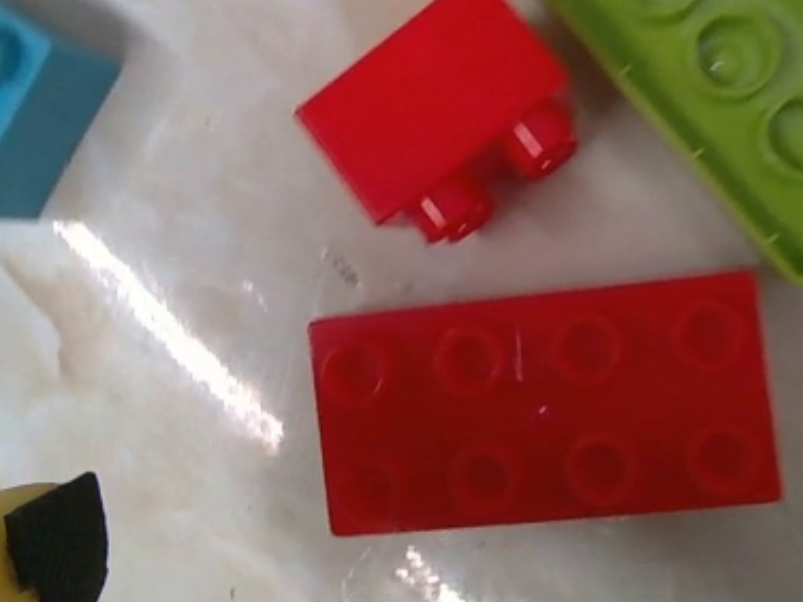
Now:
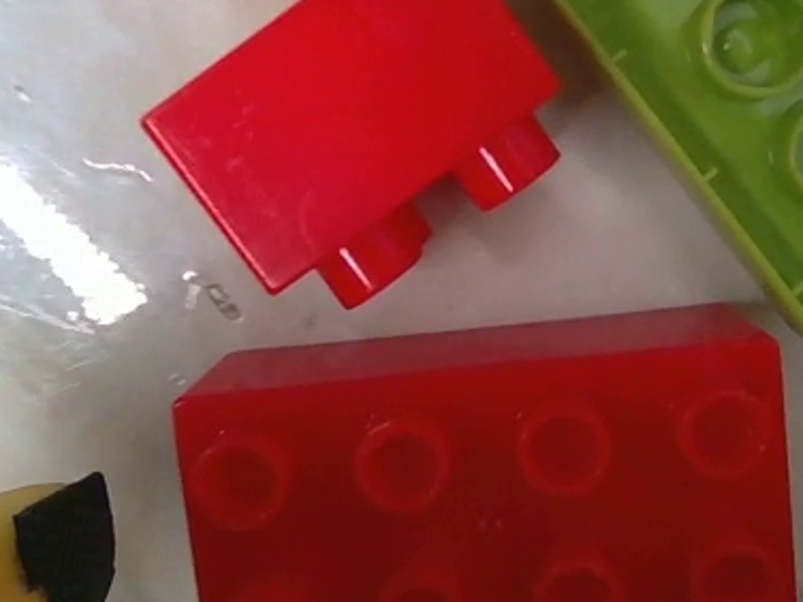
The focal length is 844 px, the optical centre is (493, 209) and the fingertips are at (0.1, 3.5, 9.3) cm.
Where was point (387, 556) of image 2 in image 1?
[458, 433]
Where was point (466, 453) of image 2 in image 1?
[515, 355]
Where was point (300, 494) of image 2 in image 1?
[395, 385]
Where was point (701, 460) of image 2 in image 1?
[690, 355]
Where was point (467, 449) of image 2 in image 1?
[515, 352]
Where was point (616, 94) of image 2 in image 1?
[628, 100]
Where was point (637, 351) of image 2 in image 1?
[642, 280]
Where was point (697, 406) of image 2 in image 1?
[685, 315]
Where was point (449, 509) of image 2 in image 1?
[503, 398]
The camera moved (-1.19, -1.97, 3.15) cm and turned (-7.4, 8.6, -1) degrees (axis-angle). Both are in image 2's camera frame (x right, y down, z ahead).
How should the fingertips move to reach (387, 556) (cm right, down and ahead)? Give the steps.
In image 1: (458, 433)
Lens distortion: small
With the camera's turn undone = (458, 433) rotated by (7.4, -8.6, 1) degrees = (329, 321)
Shift in y = 321 - 556 = -235 px
Pixels from centre = 321 - 209 = 112 px
Depth = (focal length * move down - pixels from centre * move ahead) / shift = (844 * (-1.97) - 112 * 3.15) / (-235) = (-1662.68 - 352.8) / (-235) = -2015.48 / (-235) = 8.6 cm
Right of the camera = (x - centre x) * depth / focal length = (387 - 493) * 8.6 / 844 = -1.1 cm
Down from the camera = (y - centre y) * depth / focal length = (556 - 209) * 8.6 / 844 = 3.5 cm
Offset = (right, down, depth) - fingertips = (-1.1, 3.5, 8.6) - (0.1, 3.5, 9.3) = (-1.2, 0.0, -0.7) cm
Between the fingers? yes
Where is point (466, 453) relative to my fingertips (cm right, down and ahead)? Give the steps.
In image 1: (515, 355)
Lens distortion: small
With the camera's turn undone = (515, 355) rotated by (7.4, -8.6, 1) degrees = (387, 244)
Shift in y = 244 - 453 = -209 px
Pixels from centre = 244 - 209 = 35 px
Depth = (focal length * move down - pixels from centre * move ahead) / shift = (844 * (-1.97) - 35 * 3.15) / (-209) = (-1662.68 - 110.25) / (-209) = -1772.93 / (-209) = 8.5 cm
Right of the camera = (x - centre x) * depth / focal length = (466 - 493) * 8.5 / 844 = -0.3 cm
Down from the camera = (y - centre y) * depth / focal length = (453 - 209) * 8.5 / 844 = 2.5 cm
Offset = (right, down, depth) - fingertips = (-0.3, 2.5, 8.5) - (0.1, 3.5, 9.3) = (-0.4, -1.0, -0.8) cm
Between the fingers? maybe
